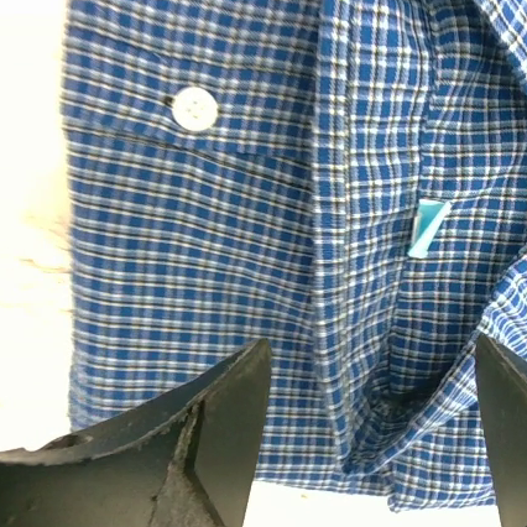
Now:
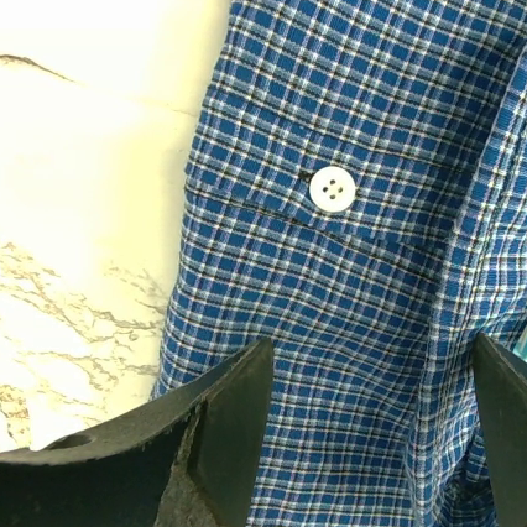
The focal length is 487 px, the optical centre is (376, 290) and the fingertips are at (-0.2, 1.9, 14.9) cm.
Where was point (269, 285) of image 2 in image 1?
[152, 209]
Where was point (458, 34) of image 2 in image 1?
out of view
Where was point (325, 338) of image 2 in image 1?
[223, 260]
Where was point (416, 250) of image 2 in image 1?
[294, 164]
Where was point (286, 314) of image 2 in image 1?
[177, 238]
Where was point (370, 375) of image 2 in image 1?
[279, 297]
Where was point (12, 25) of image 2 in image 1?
out of view
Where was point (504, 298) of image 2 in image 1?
[381, 194]
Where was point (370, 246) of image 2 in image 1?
[246, 163]
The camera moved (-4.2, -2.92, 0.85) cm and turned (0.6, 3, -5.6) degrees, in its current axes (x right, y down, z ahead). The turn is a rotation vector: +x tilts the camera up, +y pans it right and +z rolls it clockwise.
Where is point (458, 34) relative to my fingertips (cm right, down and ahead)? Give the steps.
Same point in image 1: out of view, so can't triangulate
Depth ≈ 13.4 cm
Right of the camera = (x − centre x) × depth ÷ focal length = (458 − 376) × 13.4 ÷ 487 = 2.3 cm
Down from the camera = (y − centre y) × depth ÷ focal length = (34 − 290) × 13.4 ÷ 487 = -7.0 cm
From the fingertips = (right, down, depth) − fingertips = (2.3, -7.0, 13.4) − (-0.2, 1.9, 14.9) = (2.5, -8.9, -1.5) cm
Between the fingers? no
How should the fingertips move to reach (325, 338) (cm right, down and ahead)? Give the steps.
Same point in image 1: (223, 260)
Lens distortion: small
Corrected for the turn = (223, 260) rotated by (-0.6, -3, 5.6) degrees = (198, 248)
Disparity in x = 198 − 325 = -127 px
Pixels from centre = 198 − 376 = -178 px
Depth = (focal length × move right − pixels from centre × move ahead) ÷ disparity = (487 × (-4.2) − (-178) × 0.85) ÷ (-127) = (-2045.4 − (-151.3)) ÷ (-127) = -1894.1 ÷ (-127) = 14.9 cm
Right of the camera = (x − centre x) × depth ÷ focal length = (325 − 376) × 14.9 ÷ 487 = -1.6 cm
Down from the camera = (y − centre y) × depth ÷ focal length = (338 − 290) × 14.9 ÷ 487 = 1.5 cm
From the fingertips = (right, down, depth) − fingertips = (-1.6, 1.5, 14.9) − (-0.2, 1.9, 14.9) = (-1.4, -0.4, 0.0) cm
Between the fingers? yes
